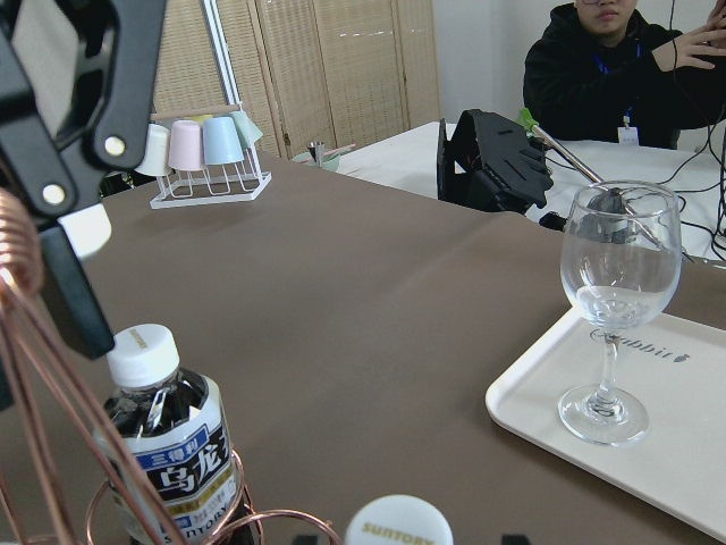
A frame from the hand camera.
Of the surface at (174, 308) and the surface at (369, 39), which has the smaller depth?
[A] the surface at (369, 39)
[B] the surface at (174, 308)
[B]
Is the surface at (338, 52) more than 440 cm from where the picture was taken?
[A] Yes
[B] No
[B]
For this image, is the camera closer to the surface at (346, 17) or not, when compared with the surface at (311, 324)?
[A] No
[B] Yes
[A]
How much more depth does the surface at (197, 120) have than the surface at (489, 493)?
[A] 63 cm
[B] 104 cm
[A]
